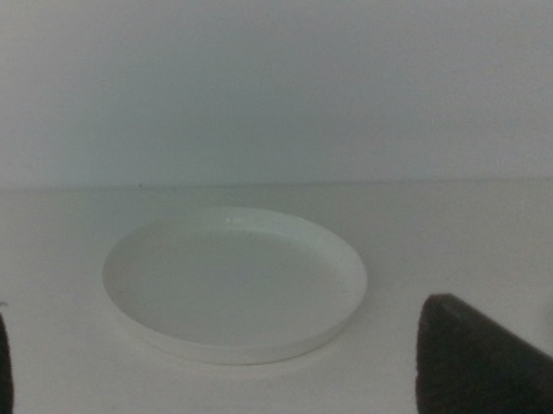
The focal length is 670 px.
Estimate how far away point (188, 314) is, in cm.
44.5
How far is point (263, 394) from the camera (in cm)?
37.9
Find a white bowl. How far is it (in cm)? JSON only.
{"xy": [234, 281], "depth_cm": 48.1}
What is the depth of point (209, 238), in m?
0.539
